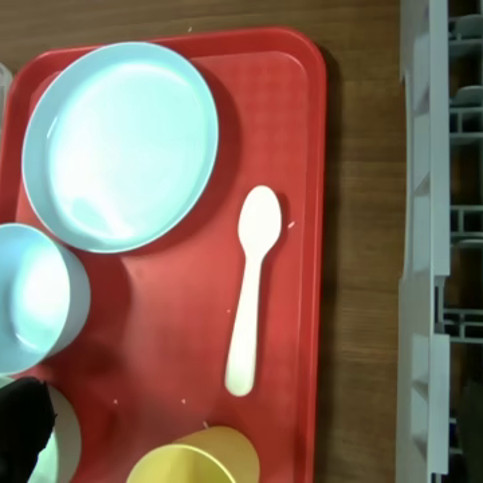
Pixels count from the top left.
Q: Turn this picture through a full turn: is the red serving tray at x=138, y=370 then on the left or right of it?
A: left
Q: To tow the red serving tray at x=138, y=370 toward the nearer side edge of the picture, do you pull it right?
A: no
